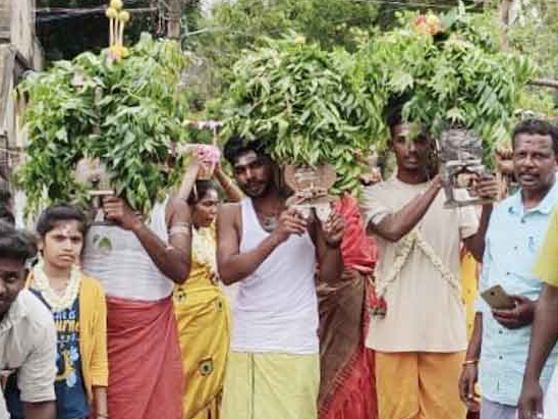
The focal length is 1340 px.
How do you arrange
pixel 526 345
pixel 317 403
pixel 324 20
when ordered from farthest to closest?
pixel 324 20 → pixel 317 403 → pixel 526 345

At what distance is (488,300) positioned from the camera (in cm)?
549

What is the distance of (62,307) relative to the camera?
19.4 ft

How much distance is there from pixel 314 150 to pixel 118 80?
0.99 meters

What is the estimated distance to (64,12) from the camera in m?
27.3

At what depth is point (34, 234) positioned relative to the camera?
16.7 ft

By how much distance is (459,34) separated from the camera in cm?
635

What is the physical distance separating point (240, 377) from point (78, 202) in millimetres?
1092

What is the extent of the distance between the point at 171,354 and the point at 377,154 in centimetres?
149

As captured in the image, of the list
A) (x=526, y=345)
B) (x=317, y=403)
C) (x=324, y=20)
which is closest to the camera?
(x=526, y=345)

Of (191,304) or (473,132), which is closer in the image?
(473,132)

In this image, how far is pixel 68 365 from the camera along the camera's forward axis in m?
5.89

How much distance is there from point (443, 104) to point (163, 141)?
1.29 meters

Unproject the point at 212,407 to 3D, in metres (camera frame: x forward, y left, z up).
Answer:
(7.85, 0.39, -1.16)

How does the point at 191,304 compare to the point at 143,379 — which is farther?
the point at 191,304

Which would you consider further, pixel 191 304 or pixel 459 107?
pixel 191 304

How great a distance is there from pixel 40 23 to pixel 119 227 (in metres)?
22.9

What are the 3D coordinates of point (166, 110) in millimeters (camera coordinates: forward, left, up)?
(6200, 521, 458)

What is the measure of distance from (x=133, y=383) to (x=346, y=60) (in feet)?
5.85

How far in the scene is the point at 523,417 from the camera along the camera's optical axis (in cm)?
528

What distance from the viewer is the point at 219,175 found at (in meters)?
7.58

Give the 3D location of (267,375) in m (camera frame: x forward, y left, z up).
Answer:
(6.05, 0.05, -0.75)
